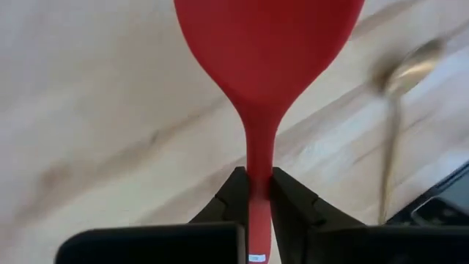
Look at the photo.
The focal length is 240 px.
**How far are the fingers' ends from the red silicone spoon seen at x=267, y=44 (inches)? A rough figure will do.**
roughly 2in

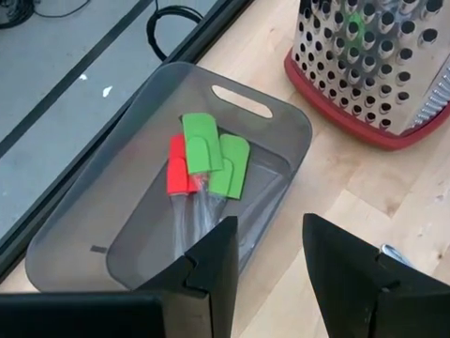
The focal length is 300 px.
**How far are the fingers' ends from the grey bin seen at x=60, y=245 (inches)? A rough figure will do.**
roughly 10in

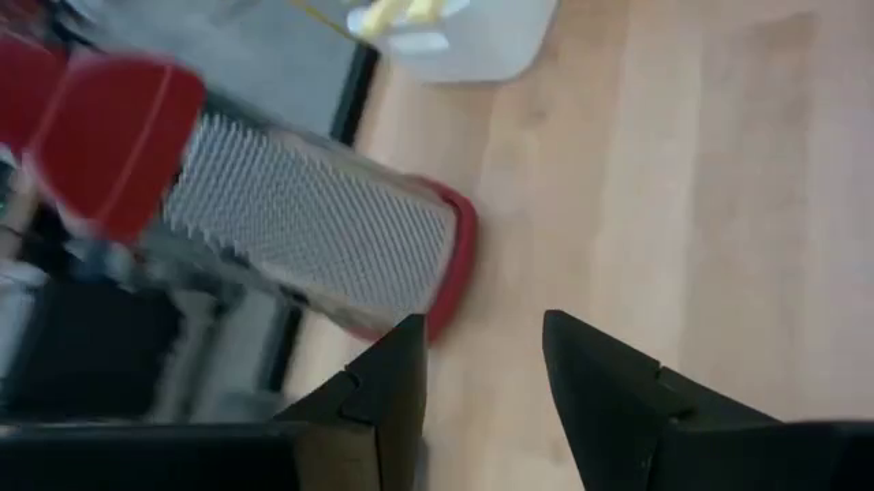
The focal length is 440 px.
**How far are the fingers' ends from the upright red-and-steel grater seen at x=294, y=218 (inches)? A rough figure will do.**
roughly 5in

